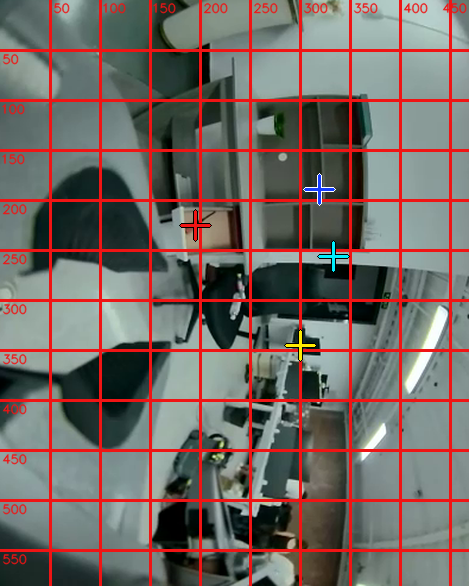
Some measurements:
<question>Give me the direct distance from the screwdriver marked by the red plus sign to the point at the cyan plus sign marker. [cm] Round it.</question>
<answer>82cm</answer>
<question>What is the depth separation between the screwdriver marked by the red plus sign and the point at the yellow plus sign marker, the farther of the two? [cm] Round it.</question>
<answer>242cm</answer>
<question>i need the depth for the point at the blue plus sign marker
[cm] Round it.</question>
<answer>89cm</answer>
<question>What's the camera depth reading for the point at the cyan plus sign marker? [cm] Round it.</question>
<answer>99cm</answer>
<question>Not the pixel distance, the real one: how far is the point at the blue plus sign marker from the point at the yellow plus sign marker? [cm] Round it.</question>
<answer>288cm</answer>
